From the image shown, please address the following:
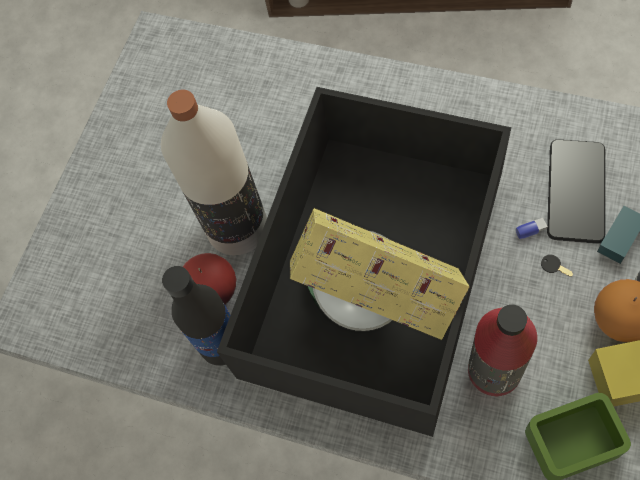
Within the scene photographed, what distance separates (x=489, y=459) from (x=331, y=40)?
1416mm

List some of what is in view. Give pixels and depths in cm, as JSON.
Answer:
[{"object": "box", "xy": [377, 274], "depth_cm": 92.1}, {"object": "tray", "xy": [577, 437], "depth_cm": 98.5}]

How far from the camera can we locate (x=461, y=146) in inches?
43.17

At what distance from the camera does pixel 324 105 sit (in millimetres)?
1111

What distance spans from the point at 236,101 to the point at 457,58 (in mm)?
1005

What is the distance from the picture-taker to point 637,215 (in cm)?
107.3

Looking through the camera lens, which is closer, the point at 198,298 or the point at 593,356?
the point at 198,298

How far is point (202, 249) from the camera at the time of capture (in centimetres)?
114.2

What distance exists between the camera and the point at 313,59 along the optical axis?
125.7cm

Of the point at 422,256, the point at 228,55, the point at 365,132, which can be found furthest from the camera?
the point at 228,55

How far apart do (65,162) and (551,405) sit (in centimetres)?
147.3

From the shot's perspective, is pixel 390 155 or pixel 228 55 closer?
pixel 390 155

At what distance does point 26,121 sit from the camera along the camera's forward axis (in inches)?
84.35

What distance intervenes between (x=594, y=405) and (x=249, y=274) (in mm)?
445

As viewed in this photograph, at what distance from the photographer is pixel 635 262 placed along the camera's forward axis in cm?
107.1

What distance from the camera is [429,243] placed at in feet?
3.636

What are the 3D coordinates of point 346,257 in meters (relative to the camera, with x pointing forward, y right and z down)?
(0.914, 0.030, 0.020)

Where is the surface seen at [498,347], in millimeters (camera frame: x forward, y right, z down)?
(880, 191, 115)
